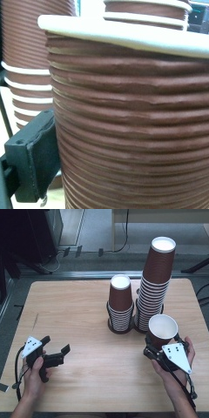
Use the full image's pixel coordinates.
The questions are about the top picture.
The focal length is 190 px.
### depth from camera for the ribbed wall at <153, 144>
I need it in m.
~0.047 metres

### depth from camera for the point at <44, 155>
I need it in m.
~0.075 metres

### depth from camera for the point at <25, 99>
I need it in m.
~0.206 metres

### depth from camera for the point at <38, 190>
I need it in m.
~0.073 metres

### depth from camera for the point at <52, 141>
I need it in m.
~0.080 metres

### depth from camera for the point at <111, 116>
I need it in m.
~0.048 metres

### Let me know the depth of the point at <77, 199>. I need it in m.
~0.068 metres

